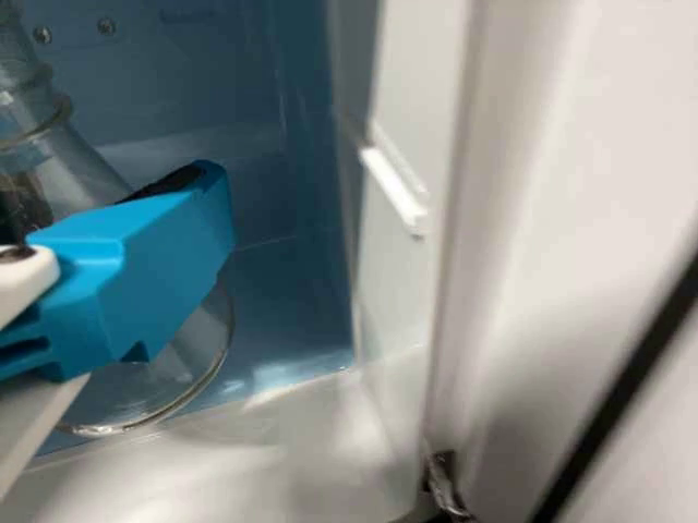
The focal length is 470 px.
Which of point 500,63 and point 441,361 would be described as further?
point 441,361

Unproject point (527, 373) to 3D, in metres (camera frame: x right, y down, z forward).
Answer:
(0.049, 0.029, 0.127)

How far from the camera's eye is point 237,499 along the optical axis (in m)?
0.230

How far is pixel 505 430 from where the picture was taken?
148 millimetres

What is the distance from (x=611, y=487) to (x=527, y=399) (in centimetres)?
2.8

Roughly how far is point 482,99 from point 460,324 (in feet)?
0.221

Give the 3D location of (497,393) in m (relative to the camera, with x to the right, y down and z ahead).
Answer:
(0.046, 0.039, 0.143)

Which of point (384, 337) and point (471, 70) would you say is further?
point (384, 337)

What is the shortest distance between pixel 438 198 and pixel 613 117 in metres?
0.037

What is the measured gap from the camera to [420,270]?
13.1 centimetres

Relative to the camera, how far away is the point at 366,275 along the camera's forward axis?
194mm

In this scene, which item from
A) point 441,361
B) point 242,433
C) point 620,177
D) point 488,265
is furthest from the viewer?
point 242,433

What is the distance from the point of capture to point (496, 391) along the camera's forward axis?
143 mm

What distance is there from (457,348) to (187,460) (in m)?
0.169

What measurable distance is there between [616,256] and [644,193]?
14mm

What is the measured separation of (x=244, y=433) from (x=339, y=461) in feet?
0.174

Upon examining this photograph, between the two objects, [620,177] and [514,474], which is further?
[514,474]

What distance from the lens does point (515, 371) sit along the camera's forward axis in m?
0.131

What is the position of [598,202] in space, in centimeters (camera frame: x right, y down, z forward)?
(4.7, -1.1, 8.9)

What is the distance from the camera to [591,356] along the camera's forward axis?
0.106m

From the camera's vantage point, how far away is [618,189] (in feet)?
0.278

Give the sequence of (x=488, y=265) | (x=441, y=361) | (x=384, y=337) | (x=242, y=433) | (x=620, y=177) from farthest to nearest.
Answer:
(x=242, y=433)
(x=384, y=337)
(x=441, y=361)
(x=488, y=265)
(x=620, y=177)

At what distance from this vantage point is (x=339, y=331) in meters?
0.286
